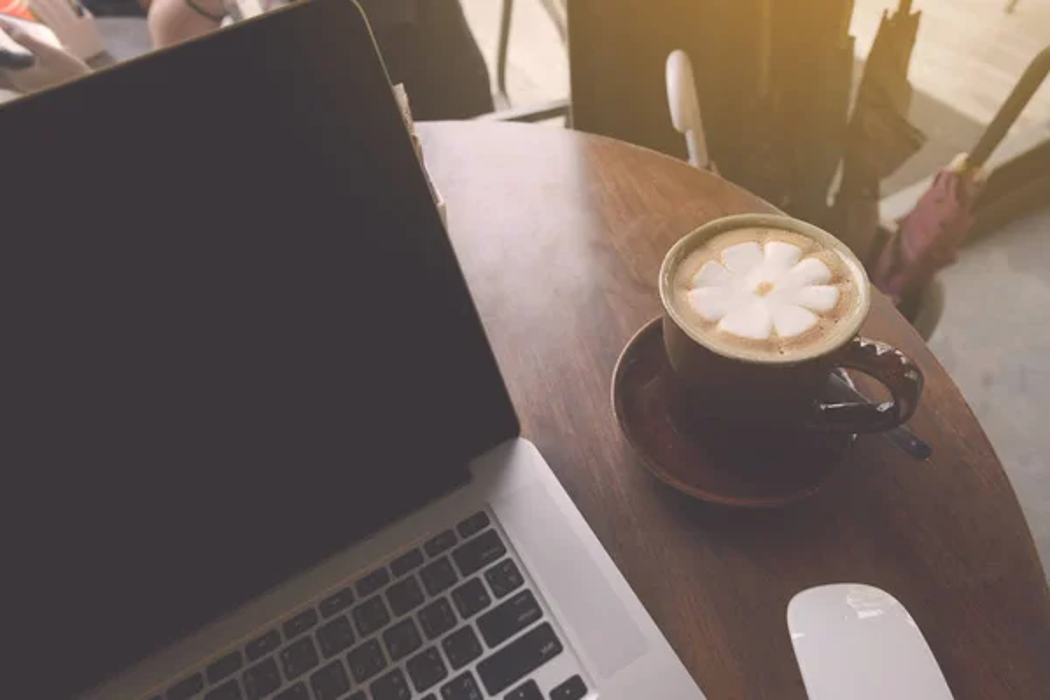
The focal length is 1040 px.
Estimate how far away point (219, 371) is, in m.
0.405
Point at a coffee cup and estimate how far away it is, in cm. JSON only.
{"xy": [772, 331], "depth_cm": 44.4}
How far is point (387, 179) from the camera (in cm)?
39.2
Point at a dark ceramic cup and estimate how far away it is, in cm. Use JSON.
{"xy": [779, 377], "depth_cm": 43.1}
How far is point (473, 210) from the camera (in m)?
0.620
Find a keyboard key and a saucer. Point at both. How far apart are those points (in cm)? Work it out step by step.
Keyboard key: pixel (518, 658), depth ~ 41.8 cm
Saucer: pixel (718, 447), depth ~ 47.9 cm
Offset across the image ~ 12.1 cm
Depth offset = 47.9 - 41.8 = 6.1 cm
Distance = sqrt(offset across the image**2 + depth offset**2) = sqrt(12.1**2 + 6.1**2) = 13.6 cm
